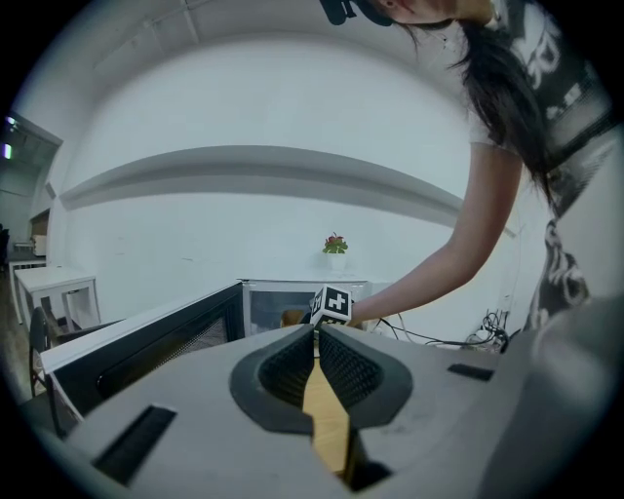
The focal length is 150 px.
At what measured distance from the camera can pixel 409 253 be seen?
0.785m

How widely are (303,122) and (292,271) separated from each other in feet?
2.304

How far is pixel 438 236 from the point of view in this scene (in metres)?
0.825

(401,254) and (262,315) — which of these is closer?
(262,315)

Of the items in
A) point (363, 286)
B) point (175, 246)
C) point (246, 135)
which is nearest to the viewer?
point (363, 286)

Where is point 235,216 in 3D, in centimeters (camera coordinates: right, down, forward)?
(-37.1, -15.5, 65.5)

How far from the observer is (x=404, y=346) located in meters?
0.060

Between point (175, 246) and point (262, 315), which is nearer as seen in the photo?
point (262, 315)

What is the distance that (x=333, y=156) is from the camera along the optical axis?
1.905ft

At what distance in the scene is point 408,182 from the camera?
27.33 inches

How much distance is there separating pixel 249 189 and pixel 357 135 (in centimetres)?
58.8

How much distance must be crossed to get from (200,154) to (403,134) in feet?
3.521

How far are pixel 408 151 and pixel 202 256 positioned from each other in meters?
1.206

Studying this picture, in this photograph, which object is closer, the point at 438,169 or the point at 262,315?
the point at 262,315

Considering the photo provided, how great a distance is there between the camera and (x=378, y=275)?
2.464 ft

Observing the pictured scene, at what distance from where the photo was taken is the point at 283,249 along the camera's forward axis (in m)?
0.683

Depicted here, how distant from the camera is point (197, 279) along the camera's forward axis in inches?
24.42

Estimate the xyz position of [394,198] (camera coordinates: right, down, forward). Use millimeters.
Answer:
(482, -298, 777)

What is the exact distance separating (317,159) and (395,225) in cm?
55.4

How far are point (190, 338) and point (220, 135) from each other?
2.474 feet

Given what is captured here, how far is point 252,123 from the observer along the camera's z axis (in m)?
0.516

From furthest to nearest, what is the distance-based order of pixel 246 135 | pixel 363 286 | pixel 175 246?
pixel 175 246
pixel 246 135
pixel 363 286

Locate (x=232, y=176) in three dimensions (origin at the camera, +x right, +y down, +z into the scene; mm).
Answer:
(-408, -369, 656)
